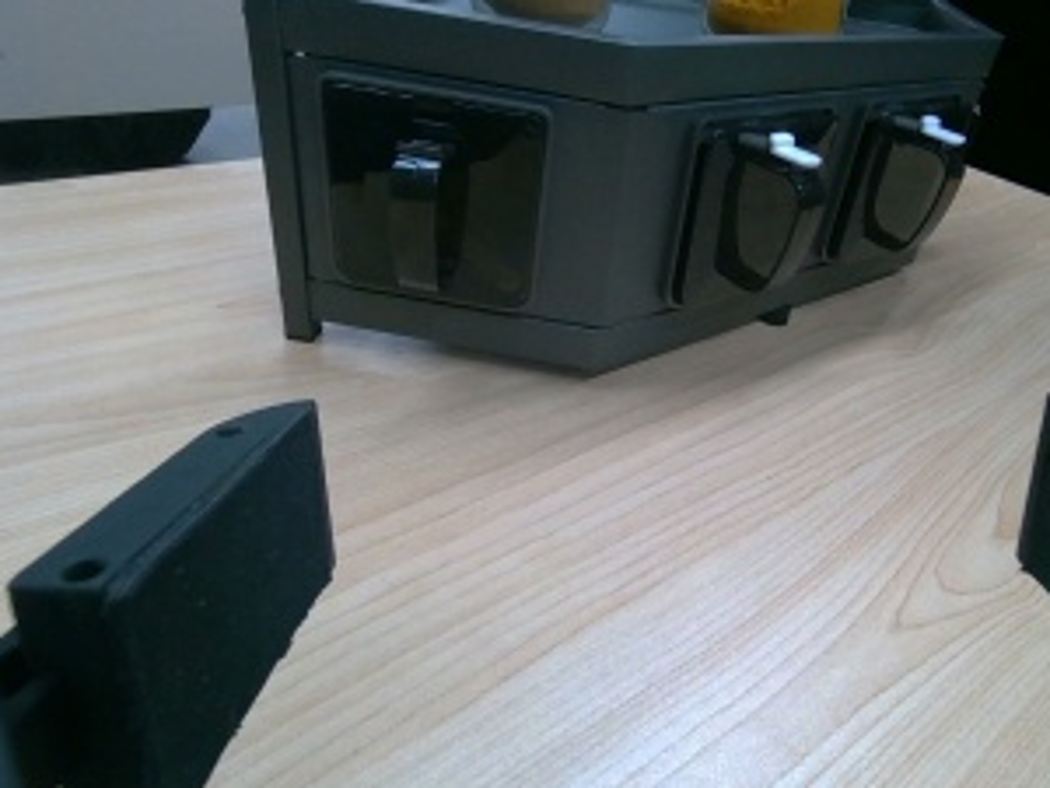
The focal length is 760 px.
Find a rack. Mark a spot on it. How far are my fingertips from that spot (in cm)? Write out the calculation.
Where the fingertips would meet: at (660, 434), depth ≈ 11.4 cm
Rack: at (589, 222), depth ≈ 33.1 cm
Ahead = object depth − fingertip depth = 33.1 − 11.4 = 21.7 cm
Right of the fingertips ≈ -1.2 cm
Down from the fingertips ≈ -7.8 cm
Total distance = √(ahead² + right² + down²) = √(21.7² + (-1.2)² + (-7.8)²) = 23.1 cm
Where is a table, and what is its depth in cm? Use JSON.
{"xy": [642, 558], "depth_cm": 28.7}
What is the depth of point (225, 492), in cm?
7.1
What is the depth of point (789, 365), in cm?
42.0
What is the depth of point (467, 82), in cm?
30.3
